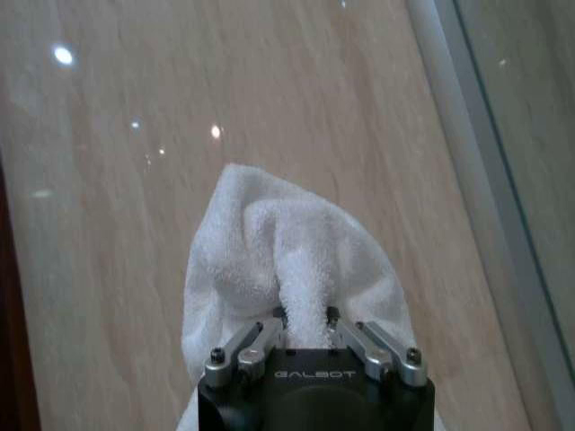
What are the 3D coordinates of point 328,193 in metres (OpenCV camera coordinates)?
(0.035, -0.017, 0.256)

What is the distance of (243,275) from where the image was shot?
18.7cm

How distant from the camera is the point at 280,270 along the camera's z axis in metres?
0.191

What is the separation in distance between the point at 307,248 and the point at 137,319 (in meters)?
0.161

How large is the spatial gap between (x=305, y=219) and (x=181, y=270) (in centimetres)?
12.5

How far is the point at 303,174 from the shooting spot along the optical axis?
0.258 metres

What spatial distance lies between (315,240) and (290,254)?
18 mm

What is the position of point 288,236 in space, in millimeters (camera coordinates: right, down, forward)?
(0, 9, 196)

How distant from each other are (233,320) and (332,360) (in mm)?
81

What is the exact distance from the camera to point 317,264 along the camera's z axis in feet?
0.626

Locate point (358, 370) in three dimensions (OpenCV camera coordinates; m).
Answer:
(0.031, 0.050, 0.128)

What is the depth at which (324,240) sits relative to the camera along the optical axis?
19.7cm

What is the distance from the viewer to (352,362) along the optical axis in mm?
134

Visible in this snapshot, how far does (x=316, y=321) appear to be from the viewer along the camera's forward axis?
17.3 centimetres

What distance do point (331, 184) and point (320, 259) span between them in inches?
3.12

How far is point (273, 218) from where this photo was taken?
0.199m

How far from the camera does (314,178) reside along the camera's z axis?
25.7cm
